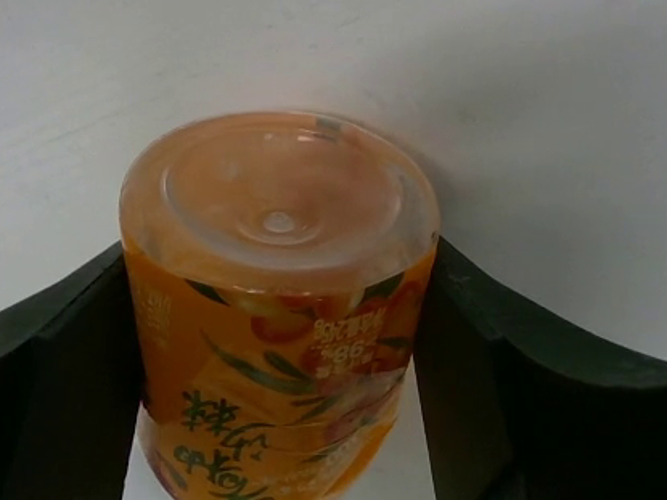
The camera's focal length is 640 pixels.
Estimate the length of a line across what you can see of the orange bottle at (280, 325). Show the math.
True size ≈ 5.1 cm
Edges: (137, 325), (417, 325)
Size in the image = 417 − 137 = 280 px
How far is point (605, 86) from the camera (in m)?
0.125
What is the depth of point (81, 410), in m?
0.094
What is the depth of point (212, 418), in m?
0.110
